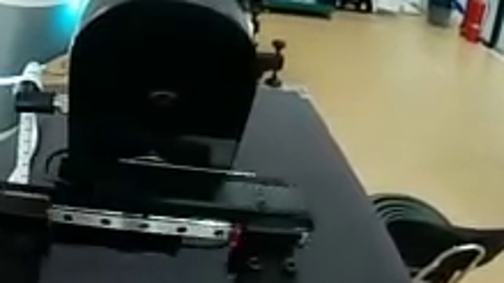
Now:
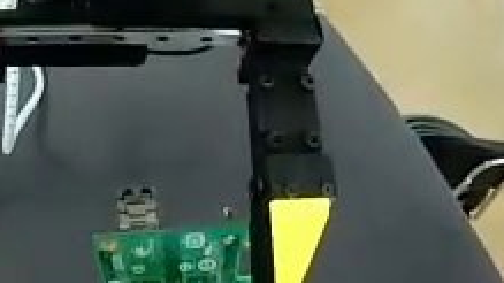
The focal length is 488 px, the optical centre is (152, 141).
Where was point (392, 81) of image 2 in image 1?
[366, 161]
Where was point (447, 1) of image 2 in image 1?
[432, 74]
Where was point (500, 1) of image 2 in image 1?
[485, 76]
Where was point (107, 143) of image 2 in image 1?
hidden
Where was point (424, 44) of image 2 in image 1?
[405, 118]
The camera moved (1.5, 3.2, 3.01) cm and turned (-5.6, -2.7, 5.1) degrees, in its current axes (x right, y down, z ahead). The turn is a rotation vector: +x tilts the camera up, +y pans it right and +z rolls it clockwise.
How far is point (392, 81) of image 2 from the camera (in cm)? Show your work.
In image 1: (366, 161)
Lens distortion: too large to triangulate
Estimated depth ≈ 192.6 cm
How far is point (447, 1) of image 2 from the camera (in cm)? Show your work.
In image 1: (432, 74)
Lens distortion: too large to triangulate
Estimated depth ≈ 264.0 cm
